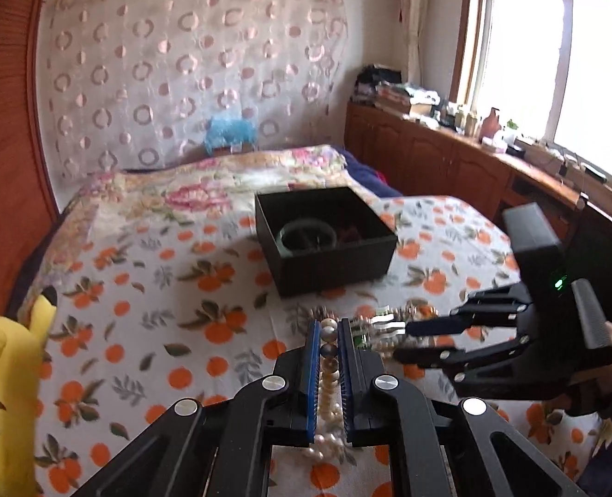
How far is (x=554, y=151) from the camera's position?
1.068 m

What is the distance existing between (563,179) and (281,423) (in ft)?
5.594

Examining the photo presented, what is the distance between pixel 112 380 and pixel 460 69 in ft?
7.417

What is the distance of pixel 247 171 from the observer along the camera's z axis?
4.276 ft

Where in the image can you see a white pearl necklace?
(330, 377)

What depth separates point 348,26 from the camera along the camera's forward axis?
1.720m

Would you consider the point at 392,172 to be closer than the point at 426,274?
No

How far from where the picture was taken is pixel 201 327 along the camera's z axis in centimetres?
24.9

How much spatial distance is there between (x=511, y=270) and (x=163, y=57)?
2125mm

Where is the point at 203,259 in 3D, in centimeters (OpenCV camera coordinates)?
(-12.3, 1.2, 32.6)

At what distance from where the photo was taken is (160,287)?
0.283m

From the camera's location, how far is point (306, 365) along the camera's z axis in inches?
3.48

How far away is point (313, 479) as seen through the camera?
0.148 metres

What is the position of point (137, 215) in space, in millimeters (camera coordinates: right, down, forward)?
(-657, -133, 963)

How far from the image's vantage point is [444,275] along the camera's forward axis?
328 millimetres

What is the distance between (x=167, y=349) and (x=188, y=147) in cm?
199.1

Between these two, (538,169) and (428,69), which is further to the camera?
(428,69)

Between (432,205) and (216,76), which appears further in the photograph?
(216,76)
